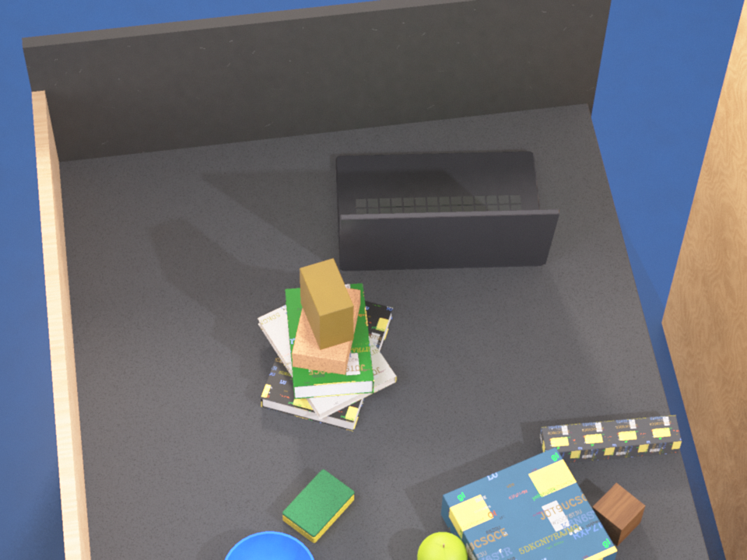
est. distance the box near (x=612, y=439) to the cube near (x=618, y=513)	0.4 feet
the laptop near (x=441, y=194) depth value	10.4 feet
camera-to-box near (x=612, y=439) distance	9.5 feet
